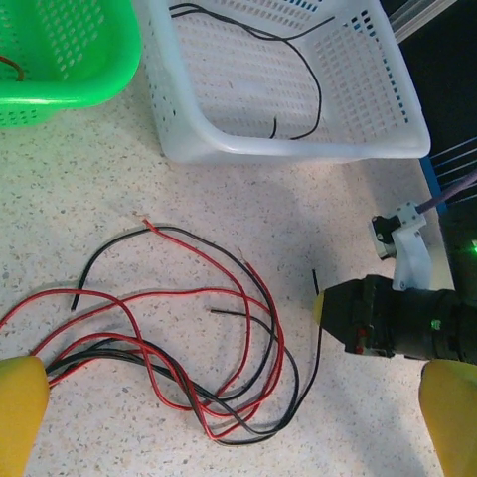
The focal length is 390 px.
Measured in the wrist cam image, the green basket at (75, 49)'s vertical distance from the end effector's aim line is 2.7 inches up.
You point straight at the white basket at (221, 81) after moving 0.6 inches to the left and 1.3 inches up.
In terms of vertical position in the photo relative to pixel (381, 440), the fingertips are further up.
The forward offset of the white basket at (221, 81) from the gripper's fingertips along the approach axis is 15.5 inches.
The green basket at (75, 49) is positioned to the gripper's left.
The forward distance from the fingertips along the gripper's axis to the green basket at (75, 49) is 10.1 inches.
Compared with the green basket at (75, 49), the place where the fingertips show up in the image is lower.
